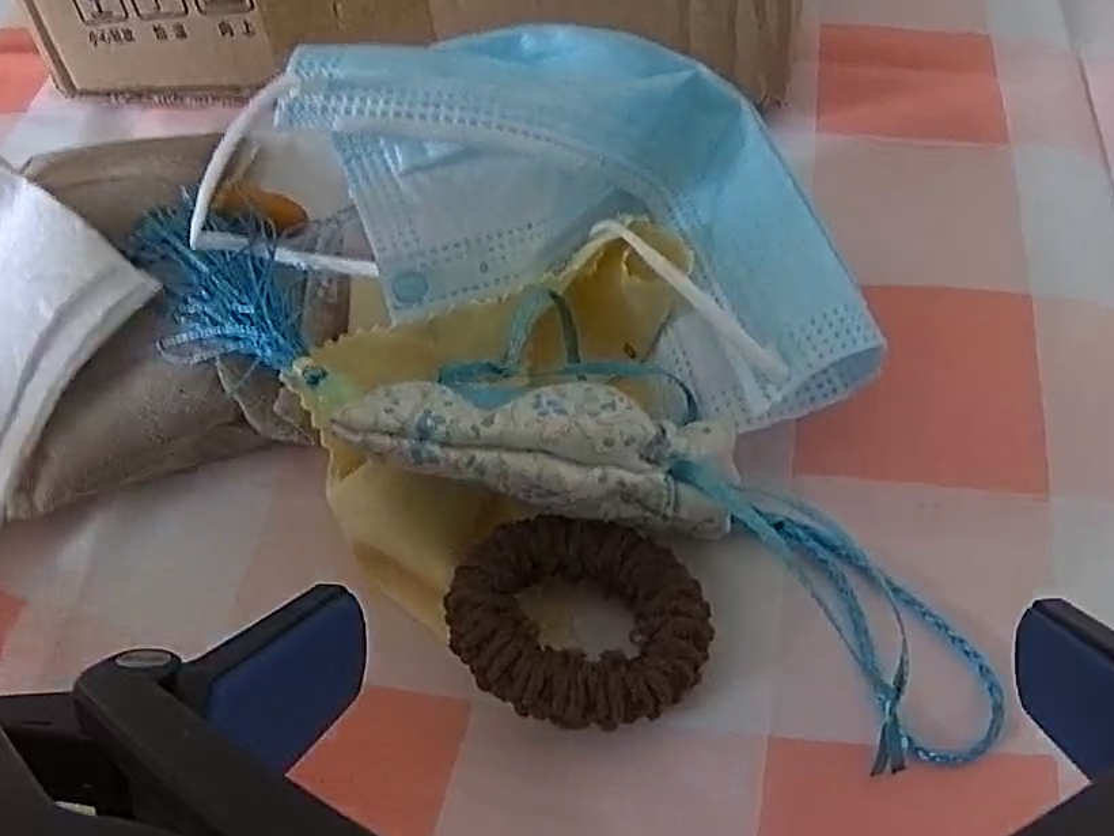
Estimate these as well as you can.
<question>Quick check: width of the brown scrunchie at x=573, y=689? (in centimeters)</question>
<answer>It measures about 4.9 cm.</answer>
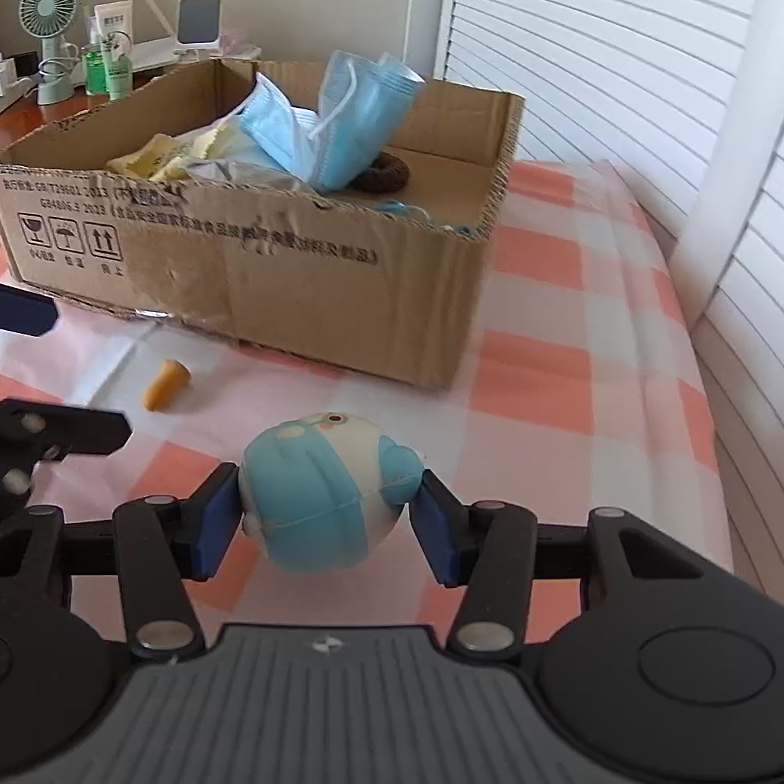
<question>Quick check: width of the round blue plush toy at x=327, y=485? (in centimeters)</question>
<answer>It measures about 4.3 cm.</answer>
